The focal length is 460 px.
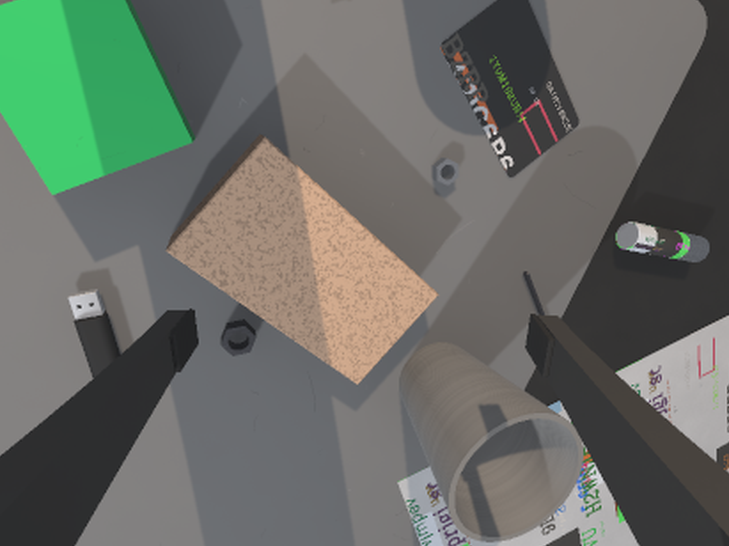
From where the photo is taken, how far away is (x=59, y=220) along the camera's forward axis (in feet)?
0.689

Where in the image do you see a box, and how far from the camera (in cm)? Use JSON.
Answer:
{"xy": [300, 261], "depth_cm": 22.1}

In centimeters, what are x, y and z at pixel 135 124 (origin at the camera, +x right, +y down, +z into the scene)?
(-9.0, -5.8, 18.0)

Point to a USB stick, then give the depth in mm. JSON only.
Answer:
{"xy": [94, 330], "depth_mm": 220}

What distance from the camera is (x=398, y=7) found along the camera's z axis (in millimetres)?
222

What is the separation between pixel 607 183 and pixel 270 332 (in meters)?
0.227

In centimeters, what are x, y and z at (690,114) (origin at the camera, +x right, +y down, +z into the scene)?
(20.9, -10.2, 29.5)

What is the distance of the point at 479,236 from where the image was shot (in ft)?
0.911

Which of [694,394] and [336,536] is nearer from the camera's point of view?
[336,536]

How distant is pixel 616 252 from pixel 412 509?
0.228 m

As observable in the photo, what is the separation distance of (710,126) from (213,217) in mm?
319

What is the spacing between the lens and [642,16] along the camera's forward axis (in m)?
0.262

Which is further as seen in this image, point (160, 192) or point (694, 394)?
point (694, 394)

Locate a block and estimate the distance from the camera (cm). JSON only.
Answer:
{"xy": [75, 80], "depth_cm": 17.0}

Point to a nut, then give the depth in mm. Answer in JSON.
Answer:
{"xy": [240, 346], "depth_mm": 251}

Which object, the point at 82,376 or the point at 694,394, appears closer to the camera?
the point at 82,376

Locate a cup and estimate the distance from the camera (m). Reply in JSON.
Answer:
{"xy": [506, 463], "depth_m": 0.263}

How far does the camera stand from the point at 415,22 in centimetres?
22.7

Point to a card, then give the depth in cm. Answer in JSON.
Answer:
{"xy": [511, 80], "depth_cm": 25.0}

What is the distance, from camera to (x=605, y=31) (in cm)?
25.8

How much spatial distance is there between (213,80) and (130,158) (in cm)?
5.5

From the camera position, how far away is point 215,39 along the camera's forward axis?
204mm

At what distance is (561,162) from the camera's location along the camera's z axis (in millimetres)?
277
